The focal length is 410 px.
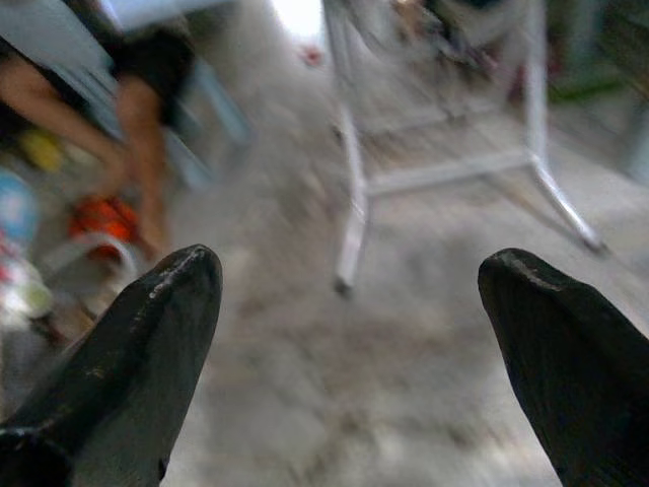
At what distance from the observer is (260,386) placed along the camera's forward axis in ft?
2.80

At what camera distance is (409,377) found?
2.647ft

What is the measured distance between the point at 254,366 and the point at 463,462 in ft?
1.44

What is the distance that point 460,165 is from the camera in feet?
3.11

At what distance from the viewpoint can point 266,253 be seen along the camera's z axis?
3.350 ft

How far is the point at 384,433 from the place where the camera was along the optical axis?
30.11 inches

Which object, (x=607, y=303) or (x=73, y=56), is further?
(x=73, y=56)

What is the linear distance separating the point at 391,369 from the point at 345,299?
178 mm

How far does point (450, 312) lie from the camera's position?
848mm

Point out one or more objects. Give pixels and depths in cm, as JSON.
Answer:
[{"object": "table leg", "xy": [357, 216], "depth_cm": 95.4}]

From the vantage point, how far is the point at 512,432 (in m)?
0.71

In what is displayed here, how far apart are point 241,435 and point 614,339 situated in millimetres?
874

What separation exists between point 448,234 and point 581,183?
1.094 ft

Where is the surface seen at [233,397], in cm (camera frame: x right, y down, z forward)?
(-19.1, 33.1, 85.6)

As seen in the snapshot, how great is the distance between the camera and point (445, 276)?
0.89m

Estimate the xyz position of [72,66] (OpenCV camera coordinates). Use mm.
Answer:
(-657, -445, 1064)

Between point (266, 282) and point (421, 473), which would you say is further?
point (266, 282)

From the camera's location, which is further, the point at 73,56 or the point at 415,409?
the point at 73,56
